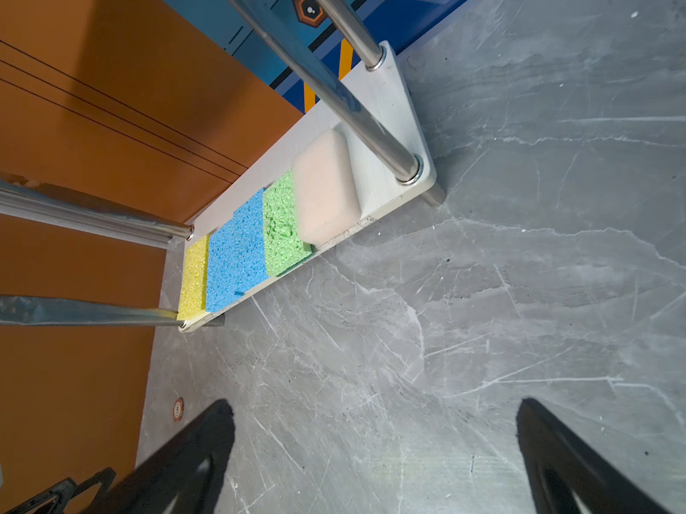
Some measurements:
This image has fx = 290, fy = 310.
To list the smooth pale sponge near (328,207) ahead of the yellow sponge near (193,284) when naming things across the image from one edge to the other, which edge, left or right, do you begin at? Right
After rotating the image 180 degrees, does the smooth pale sponge near (328,207) appear to the left of the yellow sponge near (193,284)? Yes
If the only one of the yellow sponge near (193,284) and the smooth pale sponge near (328,207) left unmoved is the one nearest the lens, is the yellow sponge near (193,284) left unmoved? No
If the camera faces along -z, as in OpenGL, which would have the smaller z coordinate, the yellow sponge near (193,284) or the smooth pale sponge near (328,207)? The yellow sponge
